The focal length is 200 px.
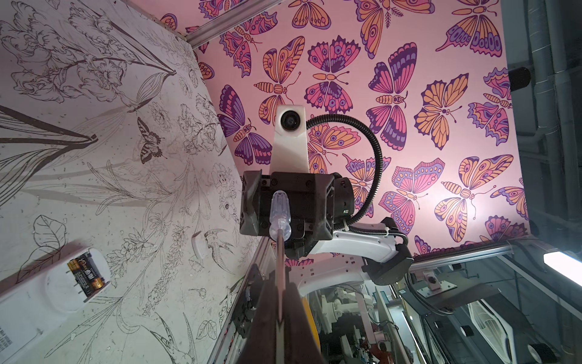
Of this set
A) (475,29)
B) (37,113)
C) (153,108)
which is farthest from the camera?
(475,29)

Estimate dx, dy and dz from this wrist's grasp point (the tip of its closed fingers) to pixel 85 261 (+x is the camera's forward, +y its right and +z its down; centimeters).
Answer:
(15.5, -23.5, 4.4)

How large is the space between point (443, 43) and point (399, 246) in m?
0.617

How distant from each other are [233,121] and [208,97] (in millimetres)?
122

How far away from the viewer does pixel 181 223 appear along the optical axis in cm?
43.5

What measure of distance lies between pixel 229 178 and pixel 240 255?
0.236 m

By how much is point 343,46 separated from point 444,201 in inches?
24.43

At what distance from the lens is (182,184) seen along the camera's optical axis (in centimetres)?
46.9

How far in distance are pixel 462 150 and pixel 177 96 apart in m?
0.908

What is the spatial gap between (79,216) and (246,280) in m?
0.447

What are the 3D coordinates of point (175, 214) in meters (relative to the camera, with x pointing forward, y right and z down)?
(0.427, -0.216, 0.070)

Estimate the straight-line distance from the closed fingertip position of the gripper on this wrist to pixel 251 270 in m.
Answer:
0.615

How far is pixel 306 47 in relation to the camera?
69.7cm

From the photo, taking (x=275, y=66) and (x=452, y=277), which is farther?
(x=452, y=277)

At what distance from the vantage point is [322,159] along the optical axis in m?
0.778

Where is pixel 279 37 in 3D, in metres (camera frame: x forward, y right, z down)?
(0.705, 0.001, -0.452)

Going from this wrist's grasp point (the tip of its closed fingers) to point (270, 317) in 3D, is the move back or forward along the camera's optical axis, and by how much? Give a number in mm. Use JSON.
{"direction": "back", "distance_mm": 23}

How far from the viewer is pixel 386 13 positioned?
0.635m

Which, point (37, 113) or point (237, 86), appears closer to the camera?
point (37, 113)

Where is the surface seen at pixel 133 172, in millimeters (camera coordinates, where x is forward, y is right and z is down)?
(360, -256, -8)

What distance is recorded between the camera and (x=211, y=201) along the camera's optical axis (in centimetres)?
55.8

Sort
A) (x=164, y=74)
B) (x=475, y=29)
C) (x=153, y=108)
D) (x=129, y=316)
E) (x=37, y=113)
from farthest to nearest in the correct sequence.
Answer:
(x=475, y=29)
(x=164, y=74)
(x=153, y=108)
(x=129, y=316)
(x=37, y=113)

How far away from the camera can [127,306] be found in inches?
11.53

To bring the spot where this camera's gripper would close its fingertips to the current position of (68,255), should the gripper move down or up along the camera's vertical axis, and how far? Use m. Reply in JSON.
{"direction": "down", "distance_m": 0.035}

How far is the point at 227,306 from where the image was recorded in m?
0.501

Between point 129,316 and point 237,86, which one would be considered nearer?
point 129,316

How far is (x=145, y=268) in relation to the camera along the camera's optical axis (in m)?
0.332
